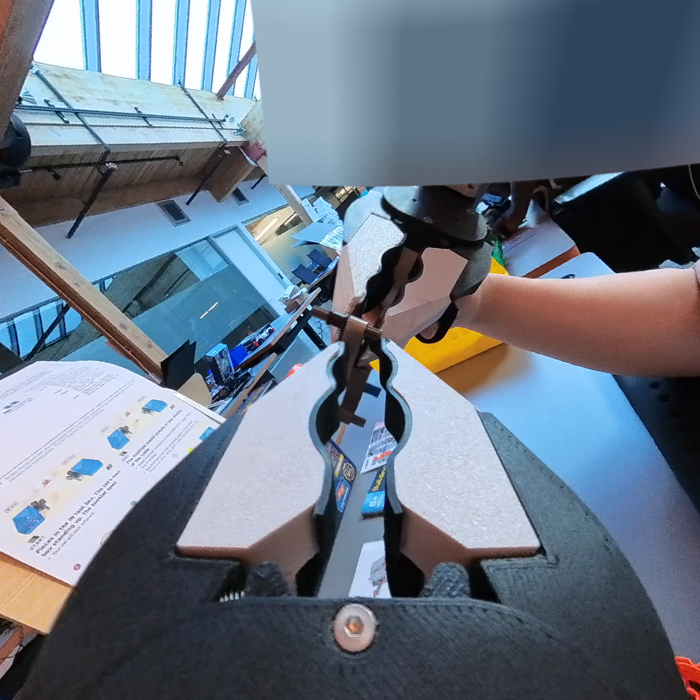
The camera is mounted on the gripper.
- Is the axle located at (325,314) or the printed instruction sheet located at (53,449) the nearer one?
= axle
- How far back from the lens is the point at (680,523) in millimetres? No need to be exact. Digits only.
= 262
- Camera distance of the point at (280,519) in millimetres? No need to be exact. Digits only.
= 67
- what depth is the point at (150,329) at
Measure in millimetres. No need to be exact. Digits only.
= 4954
